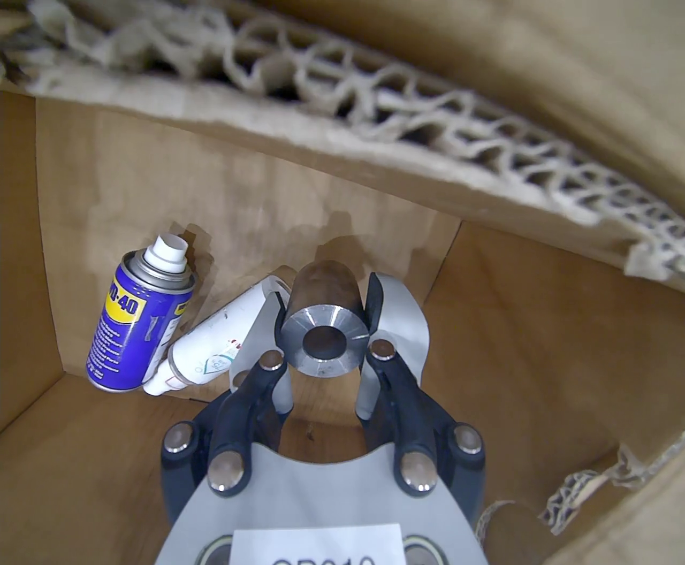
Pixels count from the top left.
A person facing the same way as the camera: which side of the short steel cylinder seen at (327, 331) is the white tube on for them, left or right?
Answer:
Left
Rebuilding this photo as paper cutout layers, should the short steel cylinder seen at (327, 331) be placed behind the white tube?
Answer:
No
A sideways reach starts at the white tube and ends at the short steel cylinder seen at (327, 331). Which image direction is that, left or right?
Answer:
Right
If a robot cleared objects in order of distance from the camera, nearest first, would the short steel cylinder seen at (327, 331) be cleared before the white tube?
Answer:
Yes
